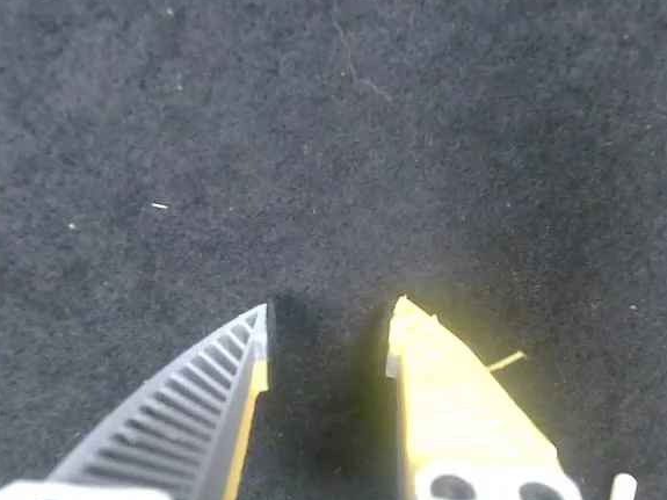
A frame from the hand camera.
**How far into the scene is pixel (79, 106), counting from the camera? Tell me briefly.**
Looks like 0.107 meters.

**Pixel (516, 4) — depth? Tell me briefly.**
It's roughly 0.113 meters from the lens.

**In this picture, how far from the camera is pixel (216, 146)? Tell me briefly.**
About 0.113 meters.

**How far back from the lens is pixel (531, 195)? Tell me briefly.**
Depth: 0.125 meters.

